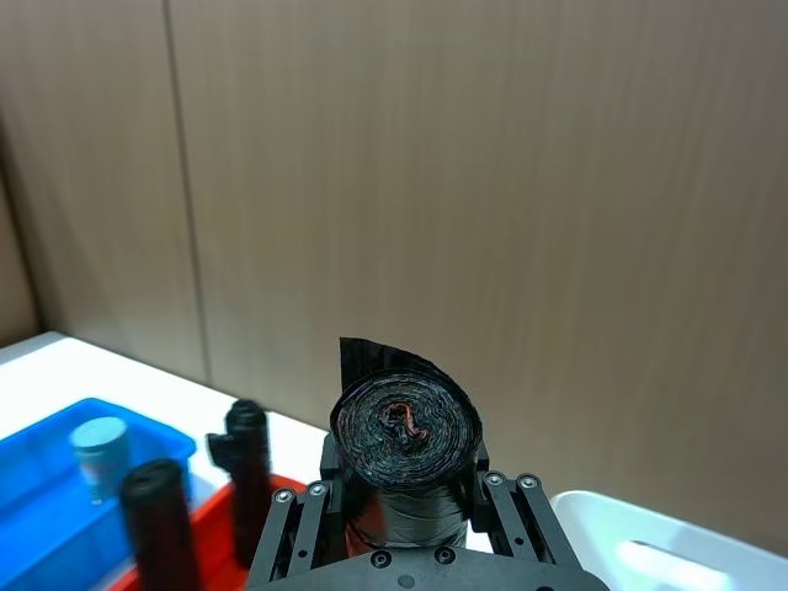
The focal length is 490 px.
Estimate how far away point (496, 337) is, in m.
0.488
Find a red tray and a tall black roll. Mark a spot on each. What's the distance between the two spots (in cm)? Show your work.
Red tray: at (212, 520), depth ≈ 42.0 cm
Tall black roll: at (406, 425), depth ≈ 13.1 cm
Difference in the image plane ≈ 22.7 cm
Depth difference = 42.0 − 13.1 = 28.9 cm
Distance = √(difference in the image plane² + depth difference²) = √(22.7² + 28.9²) = 36.7 cm
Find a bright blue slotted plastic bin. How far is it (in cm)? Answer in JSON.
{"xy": [62, 542], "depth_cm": 38.0}
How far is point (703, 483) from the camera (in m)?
0.441
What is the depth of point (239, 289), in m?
0.629
